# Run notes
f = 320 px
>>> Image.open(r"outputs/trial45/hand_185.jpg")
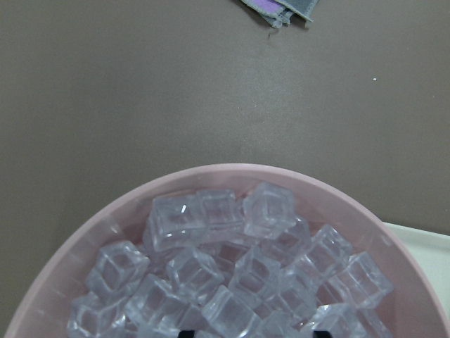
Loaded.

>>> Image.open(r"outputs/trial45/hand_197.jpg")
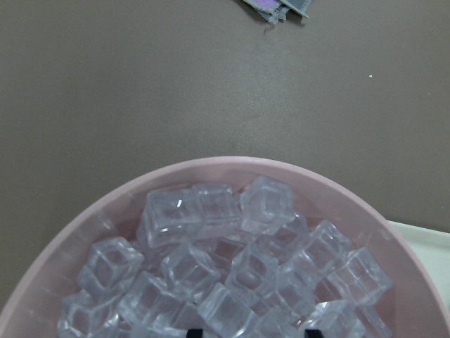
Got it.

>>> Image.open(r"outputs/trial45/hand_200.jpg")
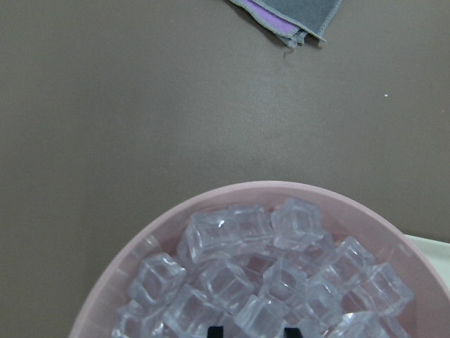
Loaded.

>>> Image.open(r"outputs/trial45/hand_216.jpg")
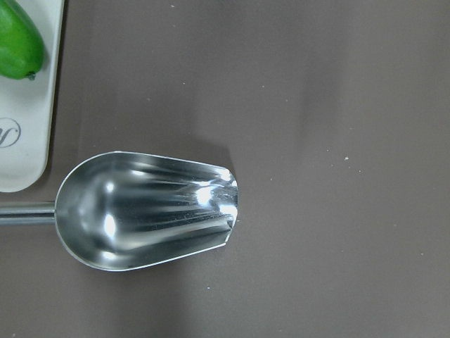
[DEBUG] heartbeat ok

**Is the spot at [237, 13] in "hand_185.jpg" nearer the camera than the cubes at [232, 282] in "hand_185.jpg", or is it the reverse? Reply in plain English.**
The cubes at [232, 282] in "hand_185.jpg", I think.

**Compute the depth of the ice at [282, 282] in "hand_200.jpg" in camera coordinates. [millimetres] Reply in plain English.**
That's 199mm.

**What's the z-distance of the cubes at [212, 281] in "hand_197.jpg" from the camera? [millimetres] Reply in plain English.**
That's 179mm.

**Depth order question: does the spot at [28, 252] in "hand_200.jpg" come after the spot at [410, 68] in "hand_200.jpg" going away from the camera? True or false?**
false

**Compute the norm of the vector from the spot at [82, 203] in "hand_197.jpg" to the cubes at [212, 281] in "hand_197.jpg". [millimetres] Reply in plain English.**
Straight line: 118mm.

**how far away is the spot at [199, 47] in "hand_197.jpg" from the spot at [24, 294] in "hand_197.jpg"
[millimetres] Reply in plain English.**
That's roughly 236mm.

